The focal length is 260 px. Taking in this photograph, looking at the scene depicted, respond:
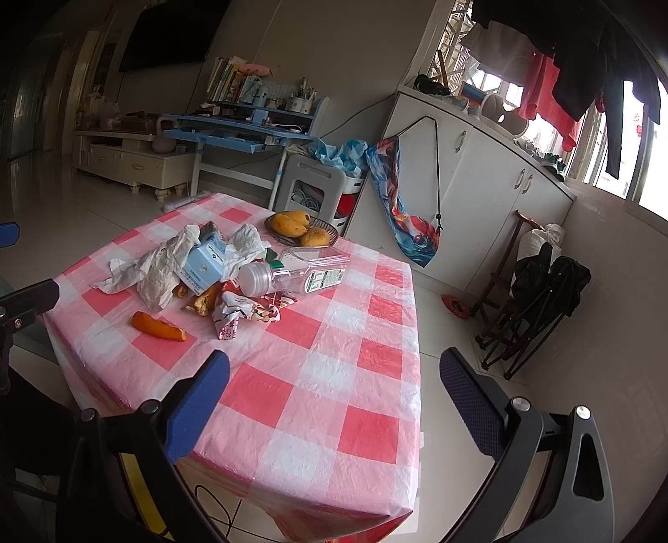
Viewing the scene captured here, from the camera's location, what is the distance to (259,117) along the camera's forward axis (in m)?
1.003

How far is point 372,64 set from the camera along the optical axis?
1067 mm

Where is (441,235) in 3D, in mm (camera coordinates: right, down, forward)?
(574, -237, 1274)

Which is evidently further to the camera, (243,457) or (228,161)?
(228,161)

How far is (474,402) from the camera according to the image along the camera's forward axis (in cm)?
7.7

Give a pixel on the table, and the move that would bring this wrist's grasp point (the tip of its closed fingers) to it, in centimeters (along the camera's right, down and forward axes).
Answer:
(317, 401), offset (-1.7, 8.0, 9.9)

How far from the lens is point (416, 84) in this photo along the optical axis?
1147mm

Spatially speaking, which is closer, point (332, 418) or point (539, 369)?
point (332, 418)

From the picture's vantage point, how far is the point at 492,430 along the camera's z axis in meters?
0.062

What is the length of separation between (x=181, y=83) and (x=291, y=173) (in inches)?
49.86

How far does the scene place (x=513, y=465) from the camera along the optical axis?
40mm

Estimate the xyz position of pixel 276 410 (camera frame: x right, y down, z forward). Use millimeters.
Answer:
(-52, 117, 207)

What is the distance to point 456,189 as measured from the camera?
114.1cm

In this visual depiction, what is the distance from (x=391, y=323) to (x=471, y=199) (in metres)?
1.107

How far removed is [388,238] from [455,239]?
37.2cm

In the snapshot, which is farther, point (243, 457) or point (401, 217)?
point (401, 217)

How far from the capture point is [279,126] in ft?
3.886

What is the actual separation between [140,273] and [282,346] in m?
0.184
